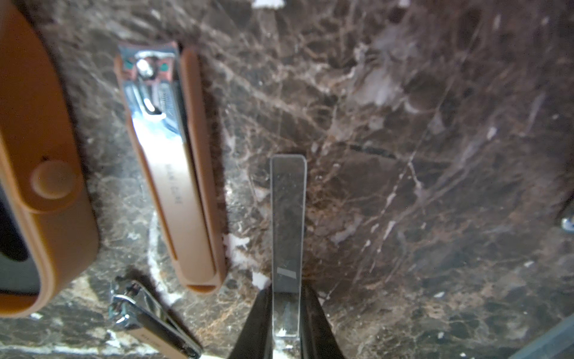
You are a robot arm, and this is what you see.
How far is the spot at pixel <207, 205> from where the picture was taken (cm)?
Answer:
About 7.0 cm.
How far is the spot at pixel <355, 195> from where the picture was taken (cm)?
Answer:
About 7.8 cm.
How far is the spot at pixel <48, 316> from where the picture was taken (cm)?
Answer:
About 10.4 cm.
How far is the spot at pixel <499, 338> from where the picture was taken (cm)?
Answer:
About 10.3 cm.
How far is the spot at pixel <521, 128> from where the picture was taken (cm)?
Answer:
About 6.8 cm.
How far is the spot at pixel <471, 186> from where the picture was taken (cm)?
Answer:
About 7.6 cm.
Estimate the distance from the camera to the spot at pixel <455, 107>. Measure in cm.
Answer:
The depth is 6.6 cm.
